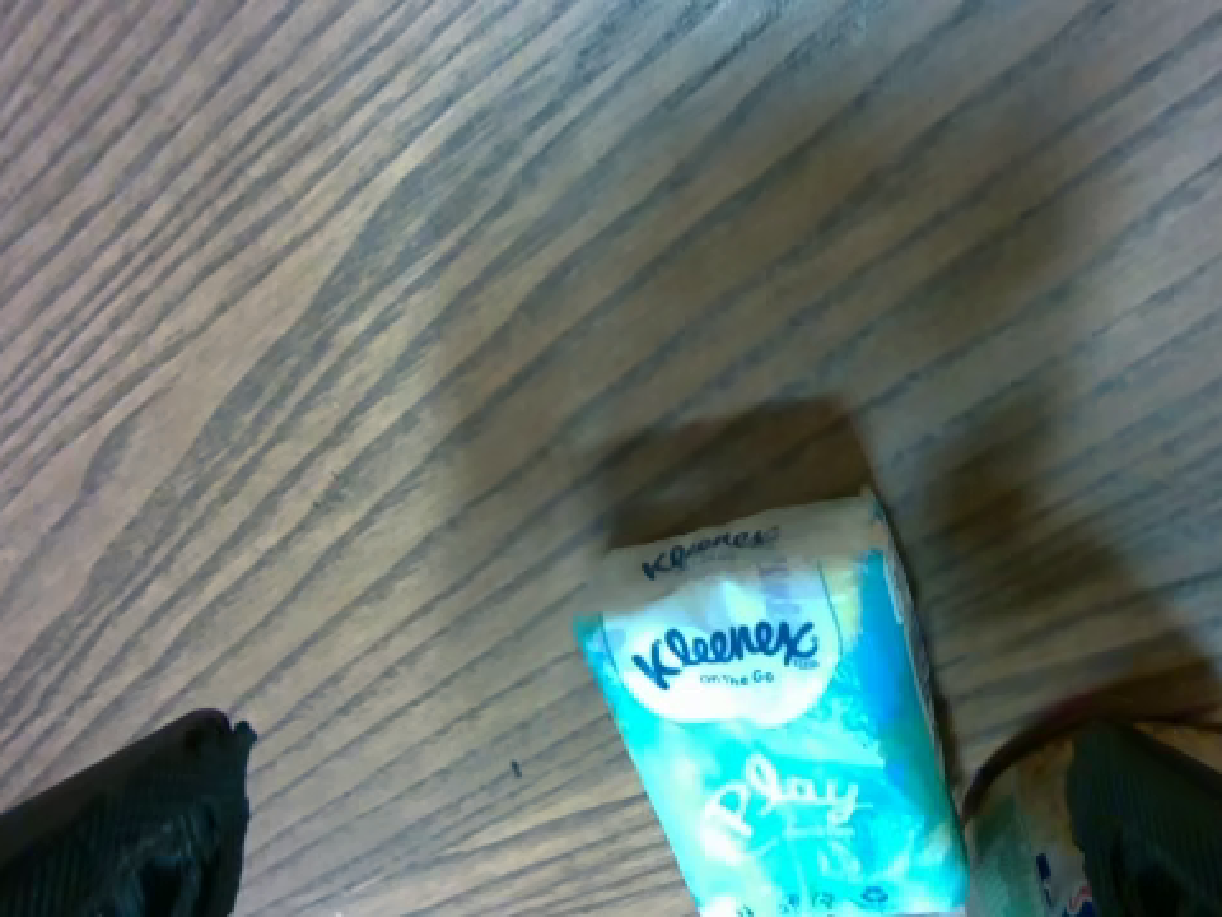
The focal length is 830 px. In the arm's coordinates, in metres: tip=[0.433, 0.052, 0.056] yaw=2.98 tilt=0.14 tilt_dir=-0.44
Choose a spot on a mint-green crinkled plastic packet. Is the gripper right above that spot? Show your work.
Mint-green crinkled plastic packet: pixel (749, 627)
Where the gripper would land: (709, 588)
Error right in the picture ≈ 0.007 m
Error up in the picture ≈ -0.005 m
Picture right, in the arm's axes = (cos(yaw), sin(yaw)) = (cos(2.98), sin(2.98)) = (-0.987, 0.161)
Picture up, in the arm's axes = (-sin(yaw), cos(yaw)) = (-0.161, -0.987)
Move = error right · picture right + error up · picture up = 0.007 · (-0.987, 0.161) + (-0.005) · (-0.161, -0.987) = (-0.006, 0.006) m
Goal = tip + move = (0.433, 0.052) + (-0.006, 0.006) = (0.427, 0.058) m
Distance to move = √((-0.006)² + 0.006²) = 0.008 m
Lined up (within 0.02 m)? 0.008 < 0.02, so yes
